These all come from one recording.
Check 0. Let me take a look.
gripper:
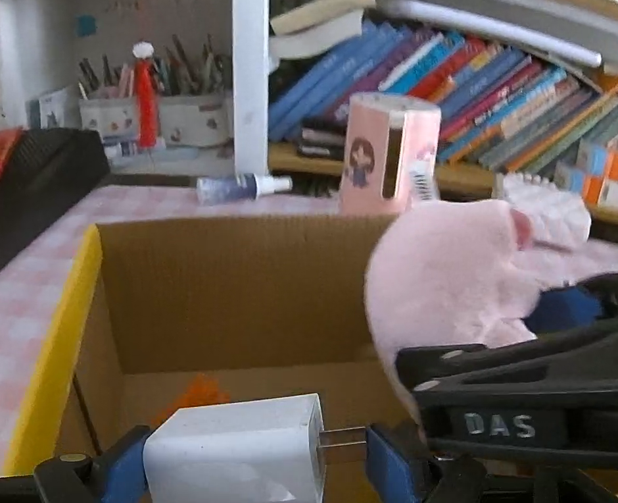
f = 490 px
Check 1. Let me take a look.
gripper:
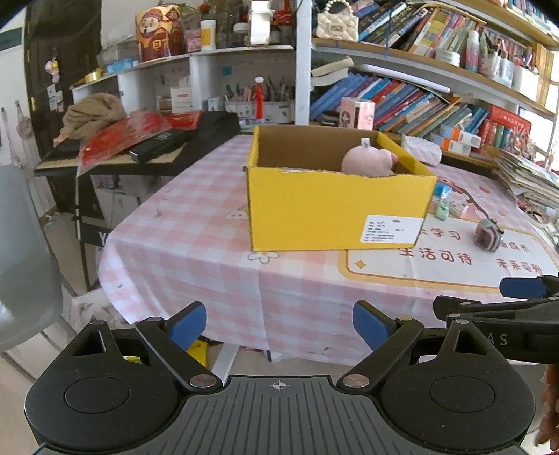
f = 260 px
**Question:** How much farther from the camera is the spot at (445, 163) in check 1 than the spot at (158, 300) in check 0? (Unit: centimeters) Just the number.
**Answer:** 41.7

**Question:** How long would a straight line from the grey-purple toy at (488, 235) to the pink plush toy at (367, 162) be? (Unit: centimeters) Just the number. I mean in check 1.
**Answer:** 25.1

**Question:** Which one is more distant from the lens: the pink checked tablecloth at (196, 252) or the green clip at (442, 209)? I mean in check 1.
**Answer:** green clip

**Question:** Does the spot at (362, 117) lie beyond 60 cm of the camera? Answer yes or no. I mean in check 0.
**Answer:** No

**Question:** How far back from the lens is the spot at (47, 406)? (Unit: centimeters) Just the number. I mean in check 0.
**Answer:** 15.6

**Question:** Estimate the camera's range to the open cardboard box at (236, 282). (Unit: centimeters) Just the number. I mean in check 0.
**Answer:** 30.6

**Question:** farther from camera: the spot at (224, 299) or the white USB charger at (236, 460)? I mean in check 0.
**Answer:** spot at (224, 299)

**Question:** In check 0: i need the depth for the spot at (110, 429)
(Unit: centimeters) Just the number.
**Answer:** 26.0

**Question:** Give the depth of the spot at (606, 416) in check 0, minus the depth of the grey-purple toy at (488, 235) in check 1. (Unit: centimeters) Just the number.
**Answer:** -25.5

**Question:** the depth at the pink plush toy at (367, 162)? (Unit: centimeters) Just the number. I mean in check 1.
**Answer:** 34.2

